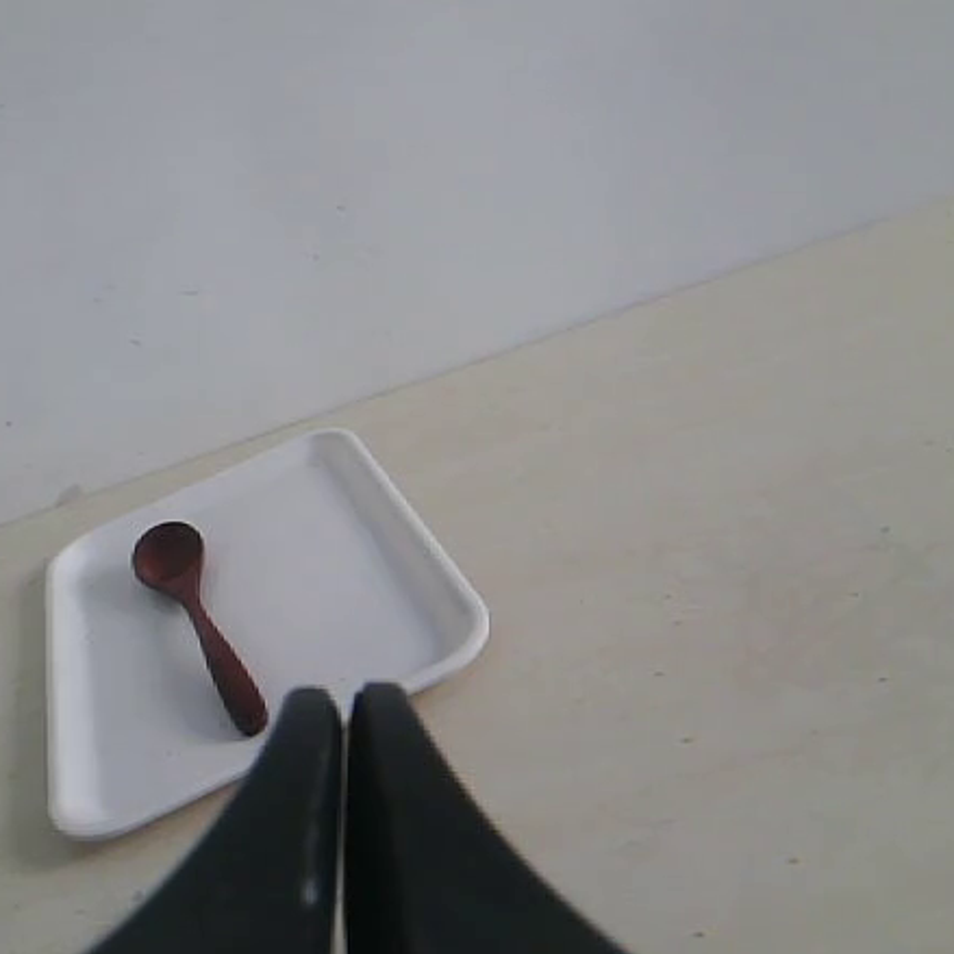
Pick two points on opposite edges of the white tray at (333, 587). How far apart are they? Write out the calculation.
Physical span ≈ 19.5 cm
Edge pixels: (50, 709), (426, 528)
Apparent span = √((426 − 50)² + (709 − 528)²) = 417 px
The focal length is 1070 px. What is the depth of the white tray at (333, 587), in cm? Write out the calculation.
Depth = focal length × physical span ÷ apparent span = 1070 × 19.5 ÷ 417 = 50.0 cm
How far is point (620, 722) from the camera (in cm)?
38.6
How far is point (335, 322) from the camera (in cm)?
66.3
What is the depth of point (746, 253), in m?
0.660
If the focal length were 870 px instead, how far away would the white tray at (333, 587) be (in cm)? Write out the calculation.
Depth = focal length × physical span ÷ apparent span = 870 × 19.5 ÷ 417 = 40.7 cm
